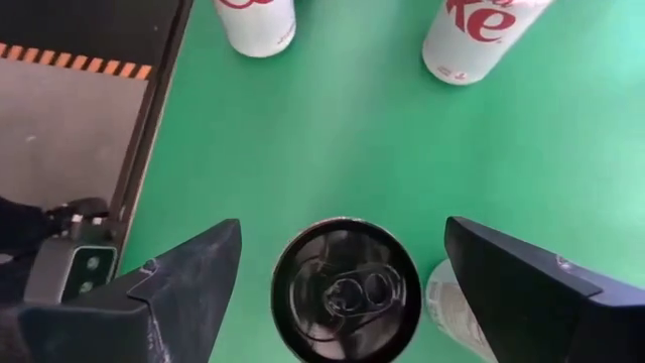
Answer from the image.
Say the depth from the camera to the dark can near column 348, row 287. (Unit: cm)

Its depth is about 11.6 centimetres.

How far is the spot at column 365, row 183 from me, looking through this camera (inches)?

I'd say 11.1 inches.

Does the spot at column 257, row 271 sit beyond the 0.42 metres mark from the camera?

Nope.

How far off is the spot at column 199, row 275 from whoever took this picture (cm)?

I'd say 7.5 centimetres.

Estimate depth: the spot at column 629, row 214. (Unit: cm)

Its depth is about 27.4 centimetres.

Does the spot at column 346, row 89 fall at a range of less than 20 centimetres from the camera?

Nope.

